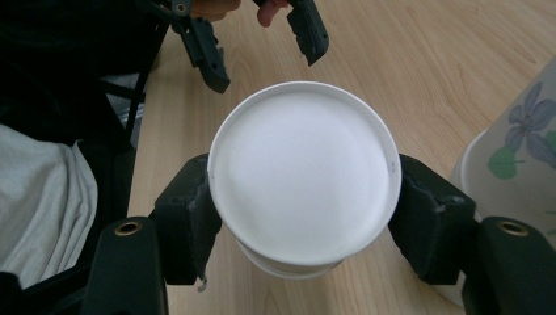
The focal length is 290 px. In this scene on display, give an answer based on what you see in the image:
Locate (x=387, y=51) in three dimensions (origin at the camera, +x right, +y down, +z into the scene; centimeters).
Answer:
(12.3, -11.8, 31.8)

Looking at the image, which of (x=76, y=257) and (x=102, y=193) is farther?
(x=102, y=193)

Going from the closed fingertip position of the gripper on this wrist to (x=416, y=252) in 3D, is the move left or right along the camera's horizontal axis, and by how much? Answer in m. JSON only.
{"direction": "right", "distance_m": 0.029}

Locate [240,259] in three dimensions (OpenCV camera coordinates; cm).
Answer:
(-2.9, 8.0, 22.4)

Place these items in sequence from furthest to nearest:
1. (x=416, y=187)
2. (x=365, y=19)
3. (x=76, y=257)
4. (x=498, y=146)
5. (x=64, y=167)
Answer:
(x=365, y=19)
(x=64, y=167)
(x=76, y=257)
(x=498, y=146)
(x=416, y=187)

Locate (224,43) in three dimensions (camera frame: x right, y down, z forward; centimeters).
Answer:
(-7.2, -15.6, 39.1)

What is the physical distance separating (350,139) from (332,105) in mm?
12

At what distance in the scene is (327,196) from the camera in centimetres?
8.1

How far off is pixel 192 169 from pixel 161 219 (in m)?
0.020

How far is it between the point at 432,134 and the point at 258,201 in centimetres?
22.1

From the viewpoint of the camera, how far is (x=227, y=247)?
0.760 ft

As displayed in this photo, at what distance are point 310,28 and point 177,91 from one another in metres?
0.222

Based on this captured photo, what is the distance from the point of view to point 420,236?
76mm

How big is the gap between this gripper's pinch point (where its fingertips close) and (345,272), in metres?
0.124

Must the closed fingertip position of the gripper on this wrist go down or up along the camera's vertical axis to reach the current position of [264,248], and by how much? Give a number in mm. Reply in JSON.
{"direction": "down", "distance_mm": 18}

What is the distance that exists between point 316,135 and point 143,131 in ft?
0.972

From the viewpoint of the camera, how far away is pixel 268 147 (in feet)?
0.284

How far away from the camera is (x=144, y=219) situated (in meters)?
0.070

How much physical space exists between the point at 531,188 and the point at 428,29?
29.7cm

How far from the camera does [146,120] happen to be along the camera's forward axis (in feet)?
1.119

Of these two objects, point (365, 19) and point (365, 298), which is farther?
point (365, 19)

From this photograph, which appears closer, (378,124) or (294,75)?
(378,124)

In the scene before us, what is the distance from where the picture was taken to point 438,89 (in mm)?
273

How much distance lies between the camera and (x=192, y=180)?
7.8 cm

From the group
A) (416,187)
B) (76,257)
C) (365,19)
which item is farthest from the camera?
(365,19)

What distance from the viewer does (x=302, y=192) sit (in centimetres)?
8.2

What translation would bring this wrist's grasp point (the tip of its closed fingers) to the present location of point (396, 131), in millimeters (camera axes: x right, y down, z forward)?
(99, -29, 145)
